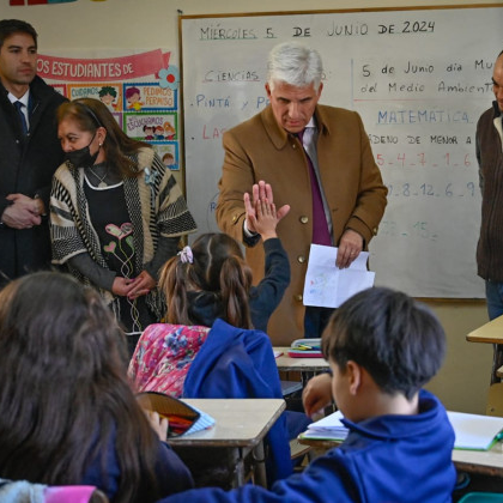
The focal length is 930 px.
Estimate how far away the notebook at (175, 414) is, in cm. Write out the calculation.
Edge pixels: (137, 393), (204, 430)
True size ≈ 17.1 cm
Apparent size = √((204 - 137)² + (430 - 393)²) = 77 px
Depth = focal length × true size / apparent size = 930 × 17.1 / 77 = 206.5 cm
